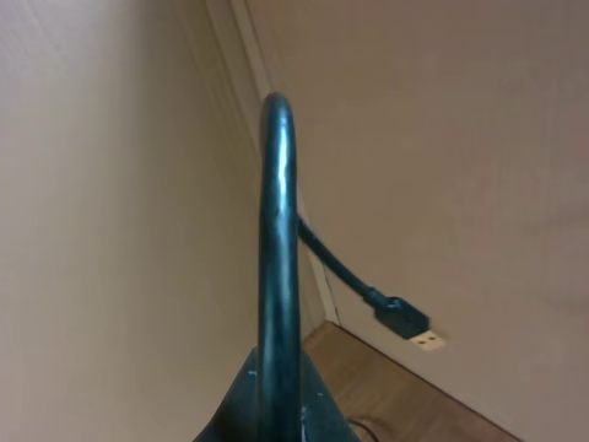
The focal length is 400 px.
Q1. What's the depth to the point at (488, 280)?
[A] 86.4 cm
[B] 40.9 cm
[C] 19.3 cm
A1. [B]

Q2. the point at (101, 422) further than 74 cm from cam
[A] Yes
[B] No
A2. [B]

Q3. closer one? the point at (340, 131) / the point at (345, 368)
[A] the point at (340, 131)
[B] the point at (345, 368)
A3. [A]

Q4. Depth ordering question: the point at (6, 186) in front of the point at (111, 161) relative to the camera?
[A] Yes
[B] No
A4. [A]

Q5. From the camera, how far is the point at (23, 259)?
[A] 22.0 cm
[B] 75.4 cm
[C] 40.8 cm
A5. [C]

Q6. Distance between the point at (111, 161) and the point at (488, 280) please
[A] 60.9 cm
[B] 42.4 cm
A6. [B]

